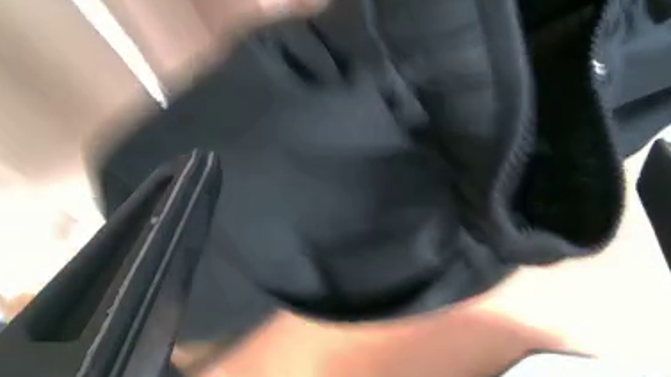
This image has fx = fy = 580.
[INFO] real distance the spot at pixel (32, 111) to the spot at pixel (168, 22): 244 millimeters
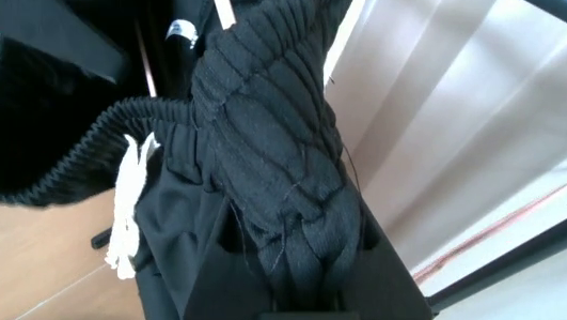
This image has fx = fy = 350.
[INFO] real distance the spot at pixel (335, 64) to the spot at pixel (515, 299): 591 millimeters
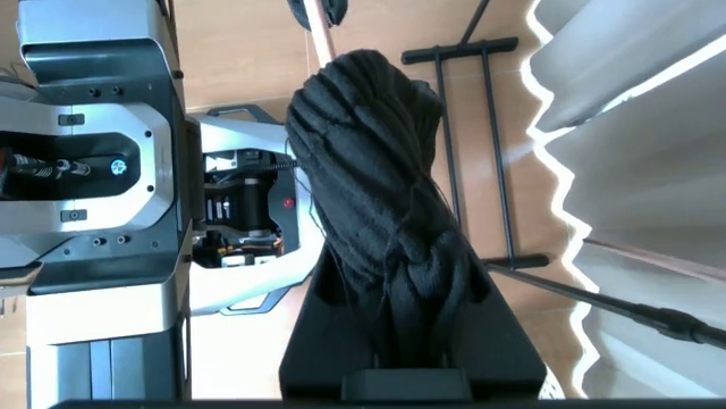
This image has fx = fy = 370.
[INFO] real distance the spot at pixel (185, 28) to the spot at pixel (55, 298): 1230 millimeters
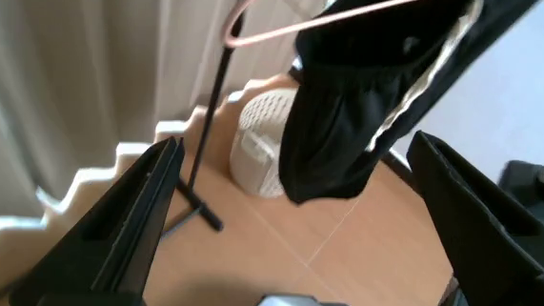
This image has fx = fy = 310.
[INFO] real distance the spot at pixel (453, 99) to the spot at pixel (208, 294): 1352 millimeters
